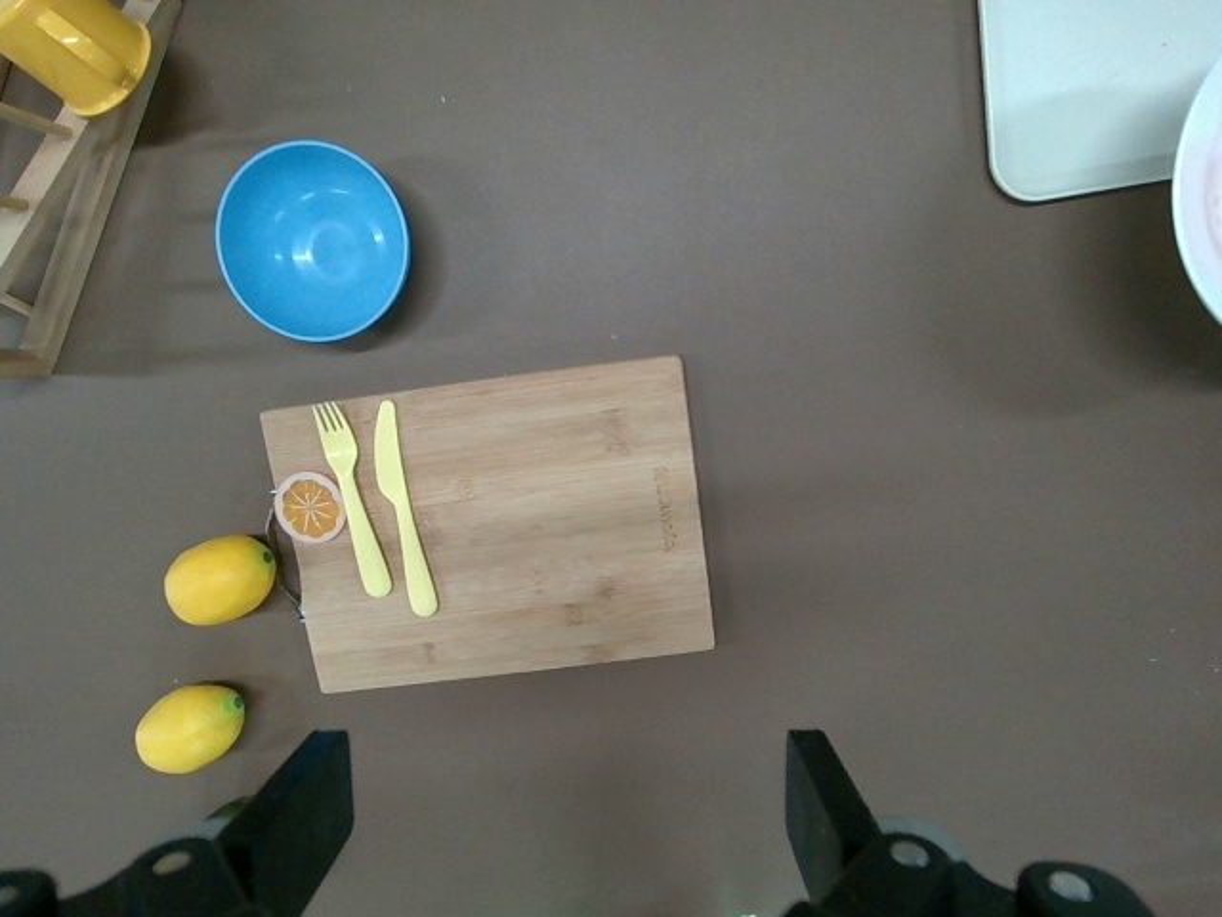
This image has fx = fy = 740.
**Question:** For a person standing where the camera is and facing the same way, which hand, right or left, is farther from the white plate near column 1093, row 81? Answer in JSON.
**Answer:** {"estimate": "left"}

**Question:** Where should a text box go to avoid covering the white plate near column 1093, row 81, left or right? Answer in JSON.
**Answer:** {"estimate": "left"}

